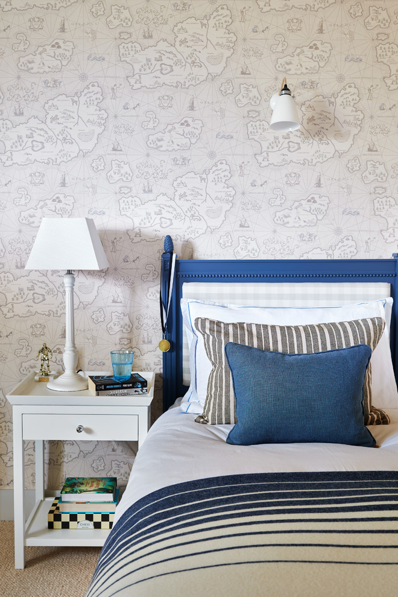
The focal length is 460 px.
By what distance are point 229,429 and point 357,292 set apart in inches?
37.6

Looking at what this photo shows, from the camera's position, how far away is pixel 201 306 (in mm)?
1986

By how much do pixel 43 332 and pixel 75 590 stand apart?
42.9 inches

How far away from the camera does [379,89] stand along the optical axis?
2152 millimetres

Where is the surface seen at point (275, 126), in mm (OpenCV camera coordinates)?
(343, -771, 2066)

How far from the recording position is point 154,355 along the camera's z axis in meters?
2.23

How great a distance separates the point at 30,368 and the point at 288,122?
1654 mm

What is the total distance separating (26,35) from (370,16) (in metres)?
1.60

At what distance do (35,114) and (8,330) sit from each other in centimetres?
102

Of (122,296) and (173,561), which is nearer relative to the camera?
(173,561)

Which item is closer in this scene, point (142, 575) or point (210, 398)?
point (142, 575)

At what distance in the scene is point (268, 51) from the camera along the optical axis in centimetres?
213

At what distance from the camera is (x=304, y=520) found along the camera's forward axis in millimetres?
932

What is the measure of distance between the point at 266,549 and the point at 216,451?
44 cm

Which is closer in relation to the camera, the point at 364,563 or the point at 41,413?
the point at 364,563

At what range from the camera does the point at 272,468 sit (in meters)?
1.16

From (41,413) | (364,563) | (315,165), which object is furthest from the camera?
(315,165)

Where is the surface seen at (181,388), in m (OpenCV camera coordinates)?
(-0.08, 0.42, 2.17)

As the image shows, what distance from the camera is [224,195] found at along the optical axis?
2176mm

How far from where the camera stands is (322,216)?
219 cm

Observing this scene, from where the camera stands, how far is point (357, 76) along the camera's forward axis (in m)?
2.15

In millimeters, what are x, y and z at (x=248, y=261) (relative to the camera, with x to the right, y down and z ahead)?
(230, -173, 2148)

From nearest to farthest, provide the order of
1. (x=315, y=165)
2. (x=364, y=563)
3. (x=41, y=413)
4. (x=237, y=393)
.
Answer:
(x=364, y=563) < (x=237, y=393) < (x=41, y=413) < (x=315, y=165)
